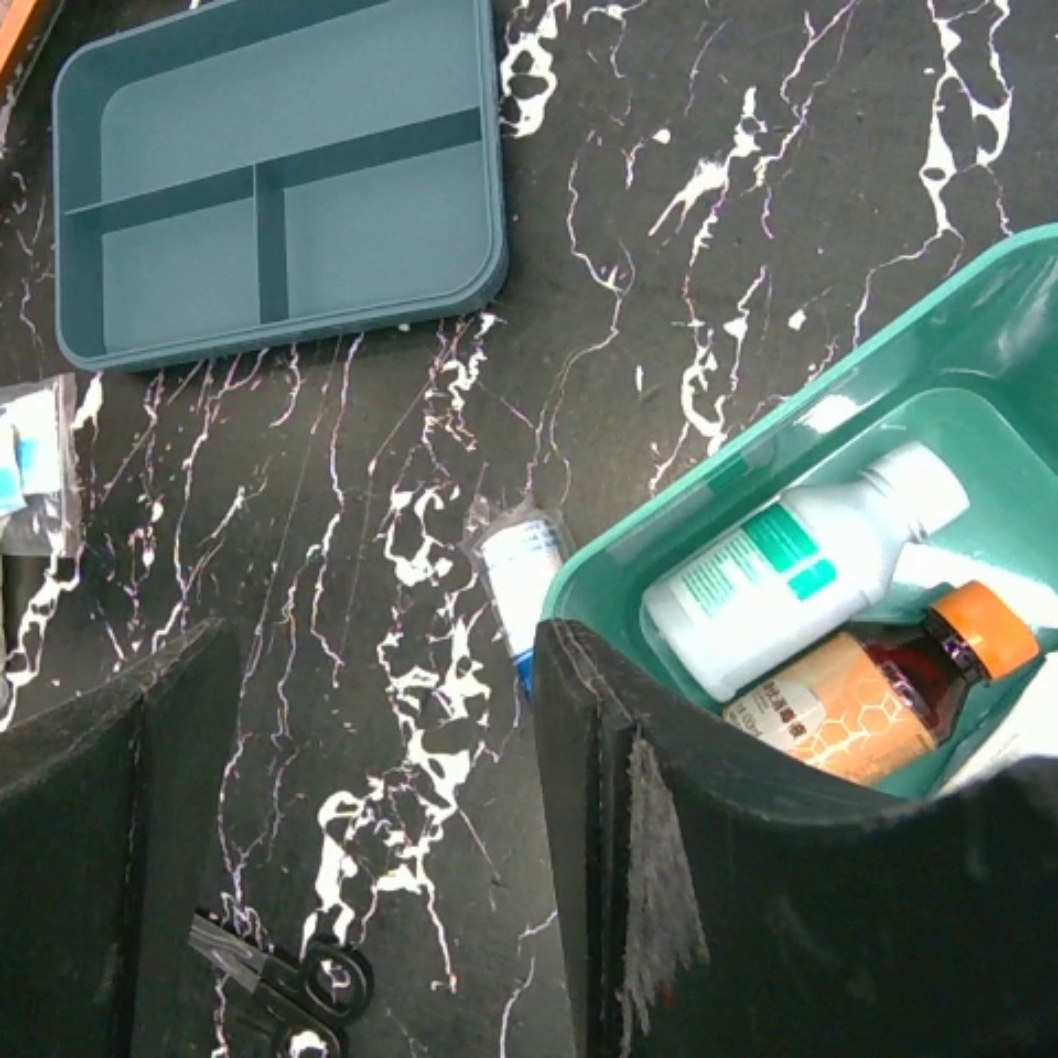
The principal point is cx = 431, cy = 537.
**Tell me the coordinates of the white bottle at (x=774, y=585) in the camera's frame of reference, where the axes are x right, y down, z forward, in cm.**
(10.6, 1.5, 26.8)

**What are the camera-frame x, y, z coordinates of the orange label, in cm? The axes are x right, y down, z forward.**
(12.0, 5.2, 26.1)

